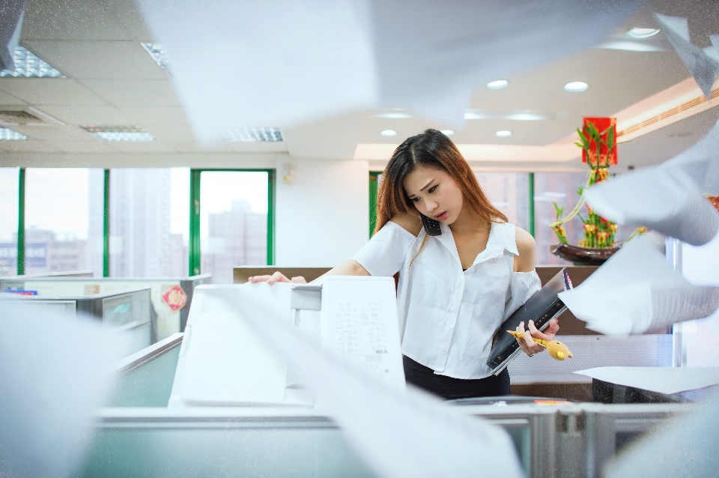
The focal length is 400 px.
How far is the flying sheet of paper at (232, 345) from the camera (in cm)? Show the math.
Endpoints: (234, 284), (234, 404)
True size ≈ 13.0 cm
Size in pixels = 404 − 284 = 120 px
Distance from the camera = focal length × true size ÷ size in pixels = 400 × 13.0 ÷ 120 = 43.3 cm
